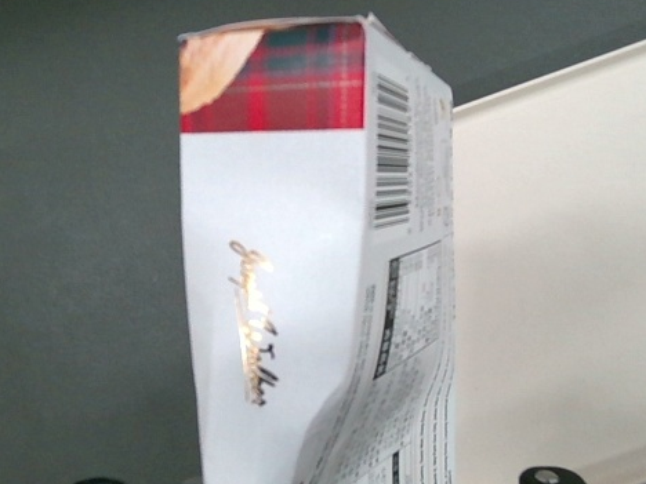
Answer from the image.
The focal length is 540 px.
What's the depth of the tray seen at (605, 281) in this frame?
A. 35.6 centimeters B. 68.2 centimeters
A.
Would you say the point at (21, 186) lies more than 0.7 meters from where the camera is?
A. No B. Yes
A.
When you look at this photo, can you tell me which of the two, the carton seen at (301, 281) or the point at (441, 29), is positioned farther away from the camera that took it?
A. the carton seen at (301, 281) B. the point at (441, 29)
B.
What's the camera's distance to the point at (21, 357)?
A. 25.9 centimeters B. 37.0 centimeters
B.
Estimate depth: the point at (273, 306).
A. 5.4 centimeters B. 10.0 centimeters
B.
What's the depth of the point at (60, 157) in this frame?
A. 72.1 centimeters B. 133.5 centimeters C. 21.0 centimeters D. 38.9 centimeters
D.
